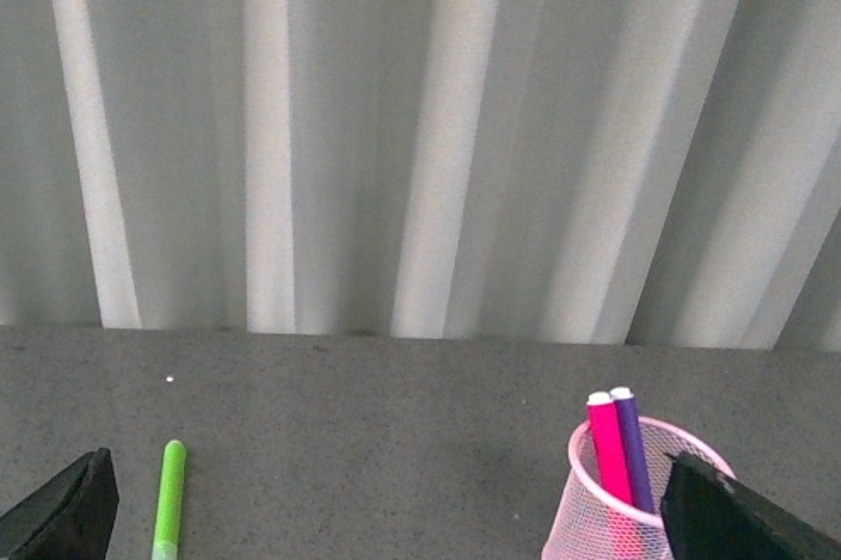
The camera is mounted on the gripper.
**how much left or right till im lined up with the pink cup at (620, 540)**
Around 15.2 cm right.

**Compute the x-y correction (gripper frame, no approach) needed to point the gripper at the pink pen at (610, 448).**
Go 15.3 cm right and 17.4 cm down.

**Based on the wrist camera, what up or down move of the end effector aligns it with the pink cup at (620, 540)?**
Nudge it 20.7 cm down.

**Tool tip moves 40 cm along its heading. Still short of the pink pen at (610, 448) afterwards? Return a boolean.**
False

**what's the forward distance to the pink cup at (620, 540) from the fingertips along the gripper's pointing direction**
It's 18.2 cm.

